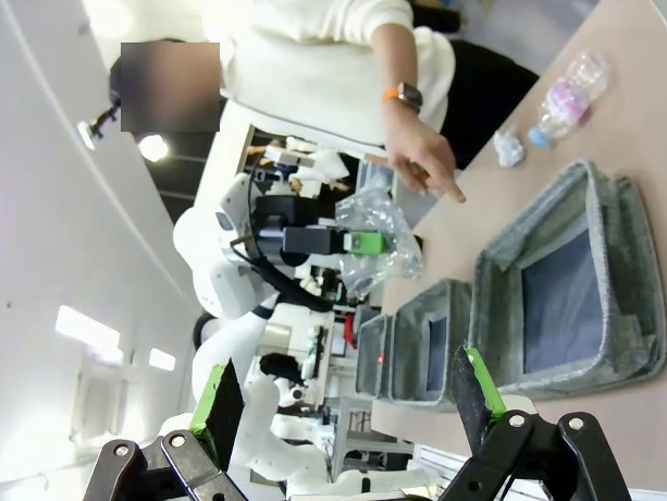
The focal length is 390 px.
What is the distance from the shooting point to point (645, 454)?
9.95 inches

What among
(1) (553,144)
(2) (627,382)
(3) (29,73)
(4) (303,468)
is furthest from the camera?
(3) (29,73)

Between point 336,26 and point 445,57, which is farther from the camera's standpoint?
point 445,57

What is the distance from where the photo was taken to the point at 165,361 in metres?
4.42

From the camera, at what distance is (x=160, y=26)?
3185mm

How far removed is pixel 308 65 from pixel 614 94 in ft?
1.92

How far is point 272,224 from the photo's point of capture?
0.48 m

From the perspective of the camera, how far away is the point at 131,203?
3.07 m

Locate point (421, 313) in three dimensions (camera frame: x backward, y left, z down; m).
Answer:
(-0.891, -0.202, 0.142)

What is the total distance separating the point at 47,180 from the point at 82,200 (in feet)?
1.47

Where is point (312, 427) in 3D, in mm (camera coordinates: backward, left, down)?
(-2492, 138, 1181)

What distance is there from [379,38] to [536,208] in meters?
0.41

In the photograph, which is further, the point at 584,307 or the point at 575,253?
the point at 575,253

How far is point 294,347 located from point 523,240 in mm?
5789

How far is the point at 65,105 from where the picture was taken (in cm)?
186.0

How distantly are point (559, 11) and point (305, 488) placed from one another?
2.44 meters

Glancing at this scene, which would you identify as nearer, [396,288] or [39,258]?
[396,288]

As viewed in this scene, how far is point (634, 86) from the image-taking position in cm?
34.3

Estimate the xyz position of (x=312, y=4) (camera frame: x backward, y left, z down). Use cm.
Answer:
(-67.5, 3.9, -47.7)

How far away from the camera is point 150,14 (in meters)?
3.02

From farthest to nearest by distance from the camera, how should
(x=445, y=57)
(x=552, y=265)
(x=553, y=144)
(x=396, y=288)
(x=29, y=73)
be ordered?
(x=29, y=73)
(x=396, y=288)
(x=445, y=57)
(x=553, y=144)
(x=552, y=265)

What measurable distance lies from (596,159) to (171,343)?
4.93 metres

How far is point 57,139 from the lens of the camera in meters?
1.86
